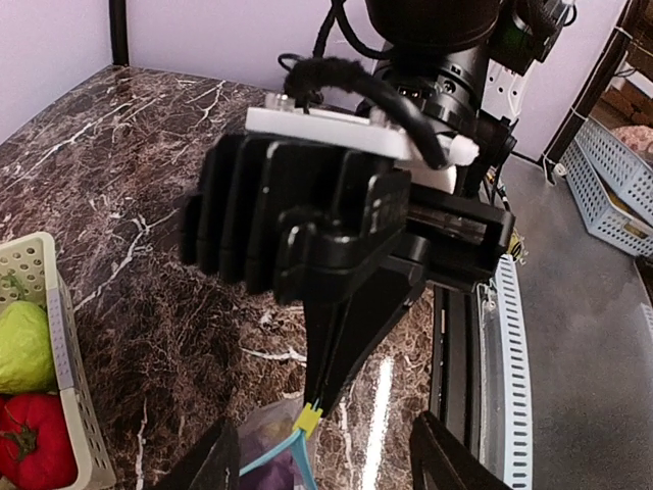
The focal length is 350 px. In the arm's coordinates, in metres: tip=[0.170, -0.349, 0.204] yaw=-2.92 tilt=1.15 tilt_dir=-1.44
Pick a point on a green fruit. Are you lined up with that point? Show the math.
Green fruit: at (22, 347)
Spot straight below the gripper: (302, 453)
Error right in the image: about -0.188 m
Error up in the image: about 0.043 m
Image right, in the arm's axes = (cos(yaw), sin(yaw)) = (cos(-2.92), sin(-2.92)) = (-0.976, -0.220)
Image up, in the arm's axes = (-sin(yaw), cos(yaw)) = (0.220, -0.976)
Move = error right * image right + error up * image up = -0.188 * (-0.976, -0.220) + 0.043 * (0.220, -0.976) = (0.193, -0.001) m
Goal = tip + move = (0.170, -0.349) + (0.193, -0.001) = (0.363, -0.350) m
Distance to move = sqrt(0.193^2 + (-0.001)^2) = 0.193 m
Lined up (within 0.02 m)? 0.193 >= 0.02, so no
